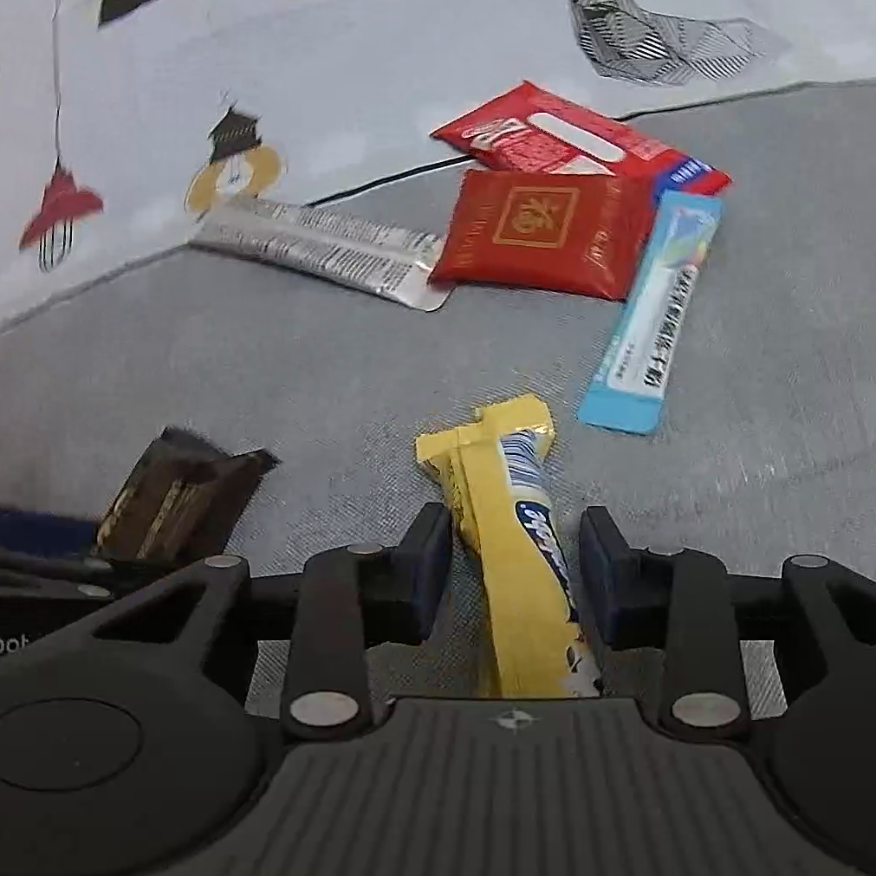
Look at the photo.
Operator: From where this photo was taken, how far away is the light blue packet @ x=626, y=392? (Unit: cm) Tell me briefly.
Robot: The depth at the light blue packet @ x=626, y=392 is 19.3 cm.
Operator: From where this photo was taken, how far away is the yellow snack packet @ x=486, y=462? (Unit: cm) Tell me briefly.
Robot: The depth at the yellow snack packet @ x=486, y=462 is 14.7 cm.
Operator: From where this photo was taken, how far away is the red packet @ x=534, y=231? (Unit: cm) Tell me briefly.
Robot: The depth at the red packet @ x=534, y=231 is 23.6 cm.
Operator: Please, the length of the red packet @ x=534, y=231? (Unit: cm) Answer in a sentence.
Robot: The longest measurement of the red packet @ x=534, y=231 is around 7.6 cm.
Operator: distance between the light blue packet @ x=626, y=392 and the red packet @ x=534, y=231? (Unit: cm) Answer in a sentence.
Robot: Between the light blue packet @ x=626, y=392 and the red packet @ x=534, y=231, the distance is 7.7 cm.
